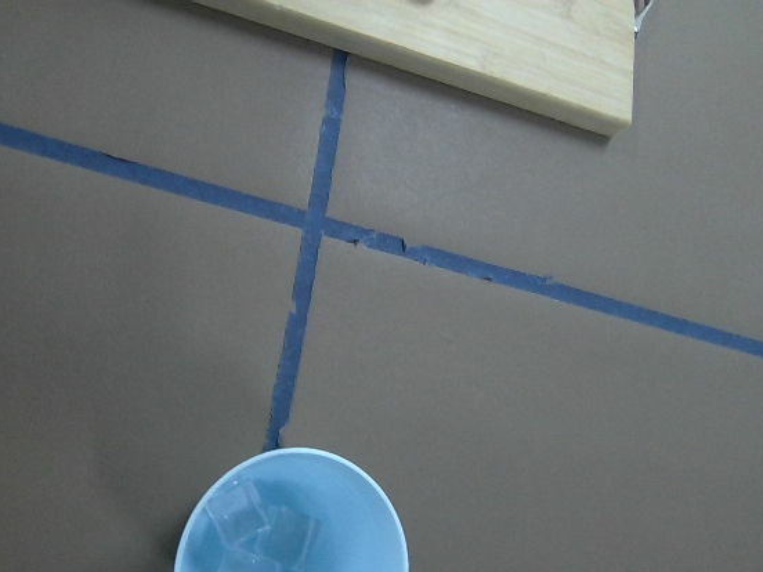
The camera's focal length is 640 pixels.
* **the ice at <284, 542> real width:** 0.8 inches
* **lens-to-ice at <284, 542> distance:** 10.8 inches
